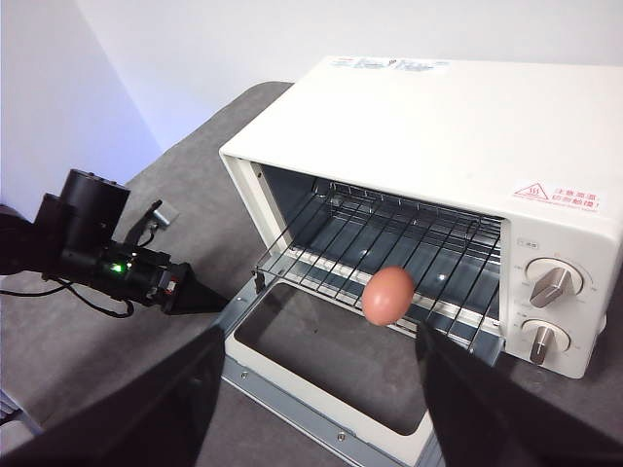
To center on the egg, the arm must translate right.
Relative to the gripper, the oven is on the right.
In the pointing direction, the distance still to close between the jaws and the egg is 0.247 m.
